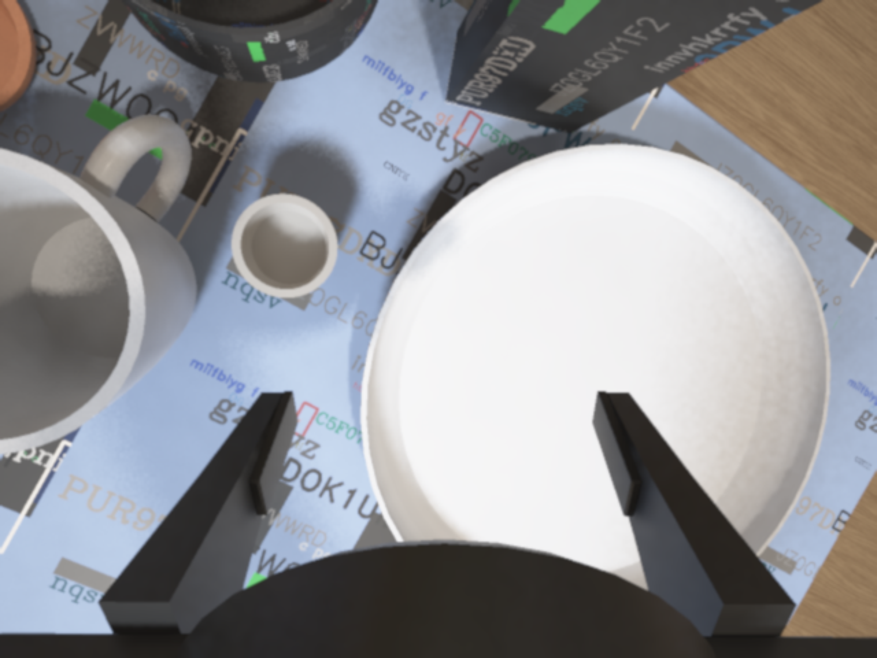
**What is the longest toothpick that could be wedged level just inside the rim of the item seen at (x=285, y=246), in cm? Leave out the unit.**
3.5

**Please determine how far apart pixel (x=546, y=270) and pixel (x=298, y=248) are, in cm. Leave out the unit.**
11.8

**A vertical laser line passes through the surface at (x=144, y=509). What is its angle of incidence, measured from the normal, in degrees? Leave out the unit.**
0

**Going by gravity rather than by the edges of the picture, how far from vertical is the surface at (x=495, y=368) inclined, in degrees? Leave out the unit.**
90

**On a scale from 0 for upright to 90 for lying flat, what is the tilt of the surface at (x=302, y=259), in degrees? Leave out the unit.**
90

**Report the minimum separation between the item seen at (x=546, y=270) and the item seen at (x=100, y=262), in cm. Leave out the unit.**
7.4

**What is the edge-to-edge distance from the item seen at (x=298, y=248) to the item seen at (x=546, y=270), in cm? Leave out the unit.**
2.6

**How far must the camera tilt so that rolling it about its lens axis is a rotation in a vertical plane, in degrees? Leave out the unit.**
77

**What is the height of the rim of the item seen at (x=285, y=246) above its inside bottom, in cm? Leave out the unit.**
2.5

